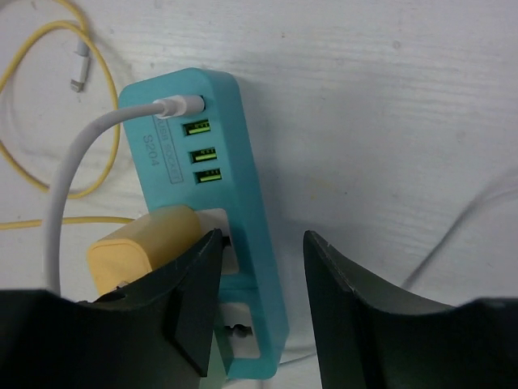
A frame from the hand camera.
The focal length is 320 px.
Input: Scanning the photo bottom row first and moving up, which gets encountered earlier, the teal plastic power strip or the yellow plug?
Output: The yellow plug
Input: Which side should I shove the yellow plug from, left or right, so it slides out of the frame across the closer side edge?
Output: Right
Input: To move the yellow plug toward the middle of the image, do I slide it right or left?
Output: Right
